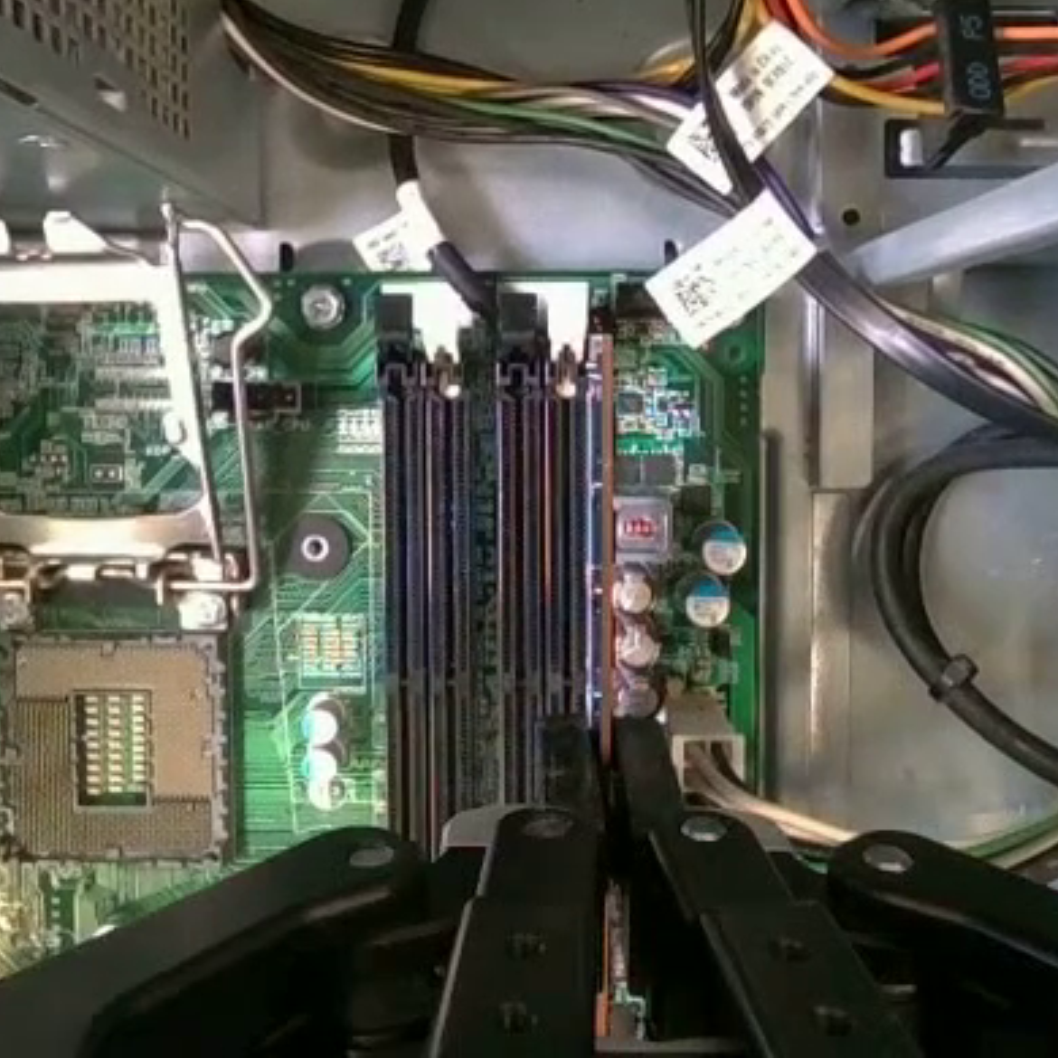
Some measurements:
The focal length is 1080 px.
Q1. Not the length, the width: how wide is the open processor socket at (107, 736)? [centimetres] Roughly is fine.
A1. 4 centimetres

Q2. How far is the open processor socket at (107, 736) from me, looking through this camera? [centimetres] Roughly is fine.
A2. 20 centimetres

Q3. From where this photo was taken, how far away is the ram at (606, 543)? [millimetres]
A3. 186 millimetres

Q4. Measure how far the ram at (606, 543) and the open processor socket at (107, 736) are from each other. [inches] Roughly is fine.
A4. 4 inches

